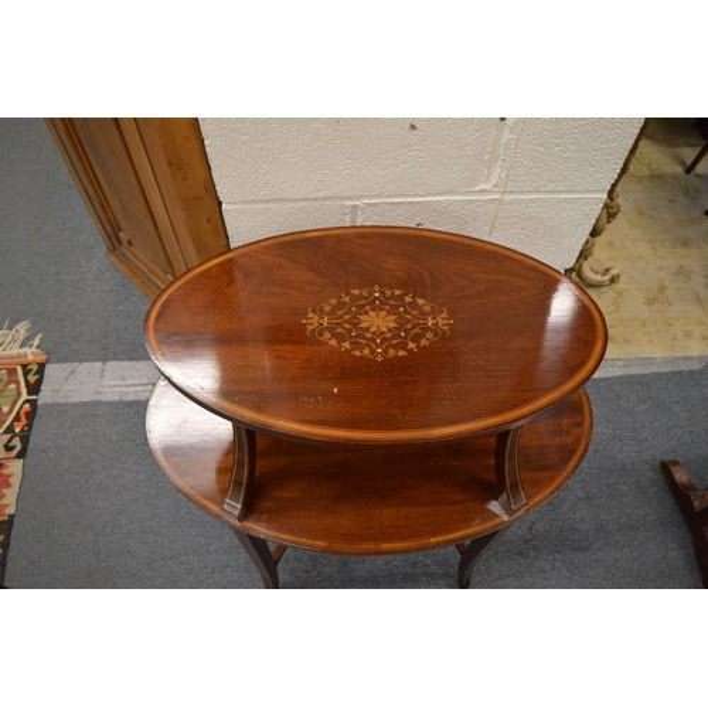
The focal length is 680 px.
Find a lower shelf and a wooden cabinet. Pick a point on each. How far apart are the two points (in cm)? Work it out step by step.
Lower shelf: pixel (364, 477), depth: about 127.4 cm
Wooden cabinet: pixel (145, 193), depth: about 168.6 cm
Offset in the image plane: about 83.4 cm
Depth offset = 168.6 - 127.4 = 41.2 cm
Straight-line distance = sqrt(offset in the image plane^2 + depth offset^2) = sqrt(83.4^2 + 41.2^2) = 93.0 cm
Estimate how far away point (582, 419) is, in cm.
137.8
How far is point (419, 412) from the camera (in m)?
1.02
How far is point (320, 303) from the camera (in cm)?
116.9
